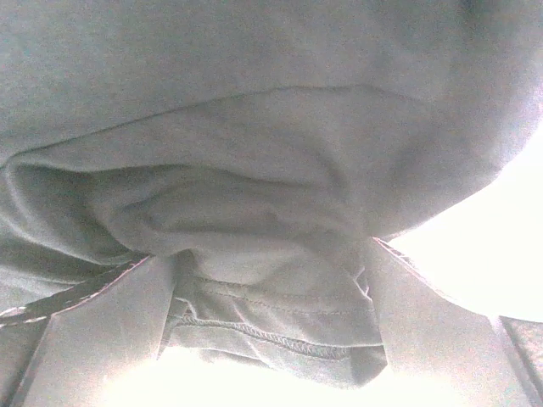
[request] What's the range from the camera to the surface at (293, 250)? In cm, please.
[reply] It's about 12.9 cm away.
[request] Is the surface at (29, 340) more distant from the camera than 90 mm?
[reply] no
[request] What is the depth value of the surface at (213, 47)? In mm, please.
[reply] Estimated at 102 mm.
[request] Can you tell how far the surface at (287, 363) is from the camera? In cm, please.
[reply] Depth: 14.8 cm.
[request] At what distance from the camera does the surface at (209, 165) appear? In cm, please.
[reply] 11.9 cm from the camera.
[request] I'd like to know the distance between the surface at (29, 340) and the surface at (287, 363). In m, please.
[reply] Roughly 0.112 m in a straight line.
